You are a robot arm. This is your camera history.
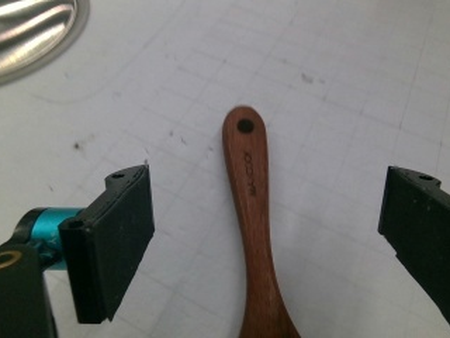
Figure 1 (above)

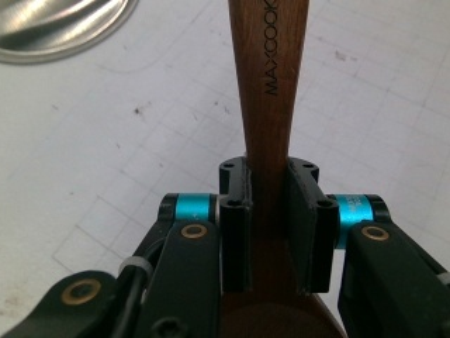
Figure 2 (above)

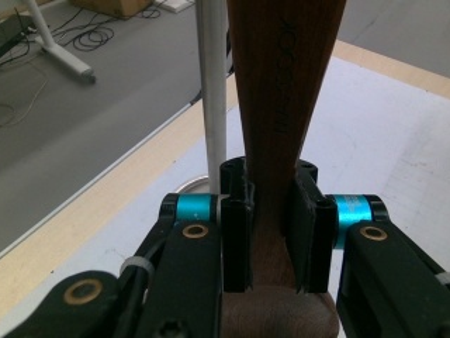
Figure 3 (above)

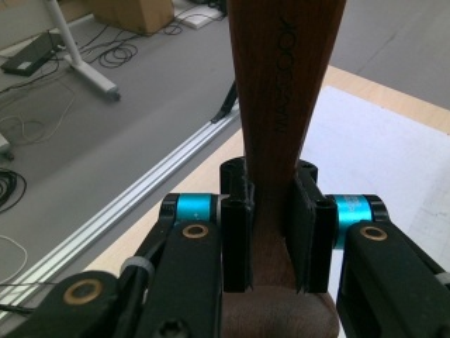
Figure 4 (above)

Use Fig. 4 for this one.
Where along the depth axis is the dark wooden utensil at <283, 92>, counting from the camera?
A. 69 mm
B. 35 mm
A

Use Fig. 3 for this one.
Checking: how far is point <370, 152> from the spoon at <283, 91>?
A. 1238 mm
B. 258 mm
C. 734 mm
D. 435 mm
D

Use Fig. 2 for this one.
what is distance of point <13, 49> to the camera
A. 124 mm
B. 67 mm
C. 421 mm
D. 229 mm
D

